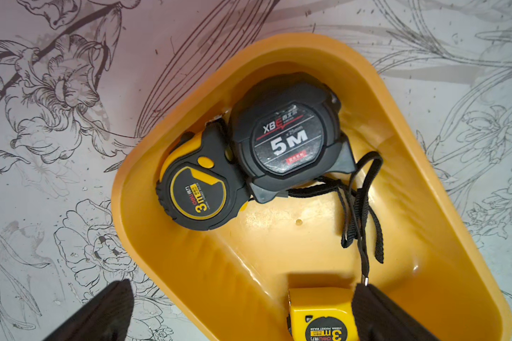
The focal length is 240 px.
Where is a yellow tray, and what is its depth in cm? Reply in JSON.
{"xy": [227, 272], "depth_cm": 20.2}
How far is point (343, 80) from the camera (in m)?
0.125
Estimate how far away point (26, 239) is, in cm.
23.0
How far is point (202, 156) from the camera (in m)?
0.154
